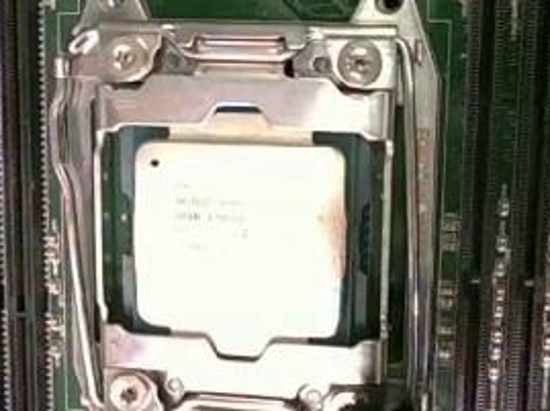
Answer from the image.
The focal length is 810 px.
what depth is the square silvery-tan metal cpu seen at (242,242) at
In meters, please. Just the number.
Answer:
0.16
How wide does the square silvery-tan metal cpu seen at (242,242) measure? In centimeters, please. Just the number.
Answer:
4
